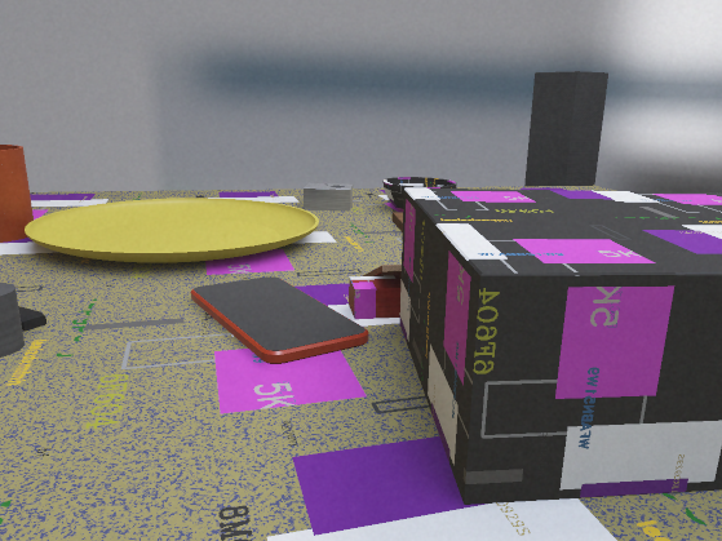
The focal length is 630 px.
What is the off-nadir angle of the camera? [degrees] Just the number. 74
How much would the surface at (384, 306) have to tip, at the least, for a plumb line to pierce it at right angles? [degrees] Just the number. 90
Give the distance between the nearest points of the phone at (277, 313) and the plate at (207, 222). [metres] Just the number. 0.05
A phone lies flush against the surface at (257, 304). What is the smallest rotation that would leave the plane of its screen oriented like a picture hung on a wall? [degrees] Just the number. 90
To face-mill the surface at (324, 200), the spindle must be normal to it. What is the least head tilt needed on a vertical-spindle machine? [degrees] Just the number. 90
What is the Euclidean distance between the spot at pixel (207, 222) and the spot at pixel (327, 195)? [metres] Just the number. 0.17
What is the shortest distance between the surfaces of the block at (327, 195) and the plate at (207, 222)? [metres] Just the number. 0.07
